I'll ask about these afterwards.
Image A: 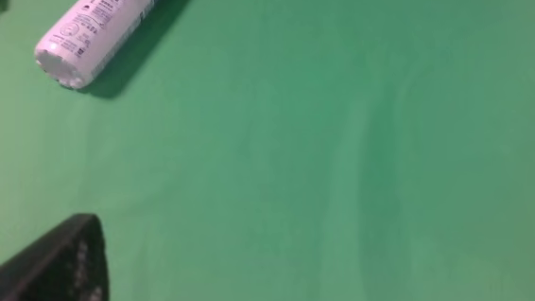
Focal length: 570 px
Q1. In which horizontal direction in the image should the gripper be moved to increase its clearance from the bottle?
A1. Right

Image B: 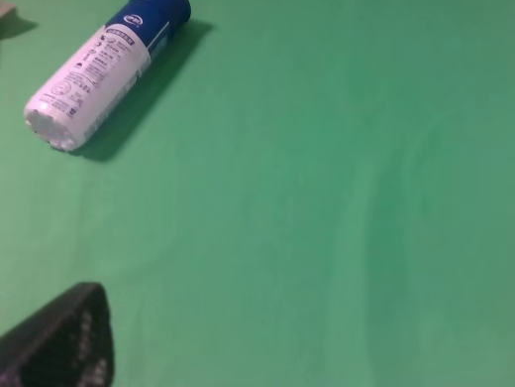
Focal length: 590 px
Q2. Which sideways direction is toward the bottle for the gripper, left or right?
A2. Left

